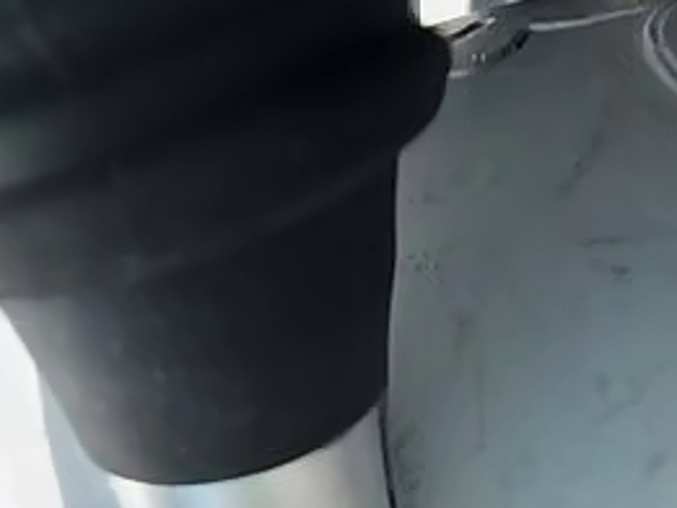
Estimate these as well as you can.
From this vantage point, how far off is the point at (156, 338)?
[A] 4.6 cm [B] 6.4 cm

B

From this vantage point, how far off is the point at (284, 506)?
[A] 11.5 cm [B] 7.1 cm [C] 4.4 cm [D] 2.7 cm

B

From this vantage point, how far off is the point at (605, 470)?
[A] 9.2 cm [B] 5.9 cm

A

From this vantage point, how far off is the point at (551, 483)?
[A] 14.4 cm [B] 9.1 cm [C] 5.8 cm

B

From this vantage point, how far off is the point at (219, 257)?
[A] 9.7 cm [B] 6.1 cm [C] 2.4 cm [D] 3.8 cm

B

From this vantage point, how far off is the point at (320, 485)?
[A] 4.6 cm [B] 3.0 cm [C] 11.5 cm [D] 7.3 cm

D

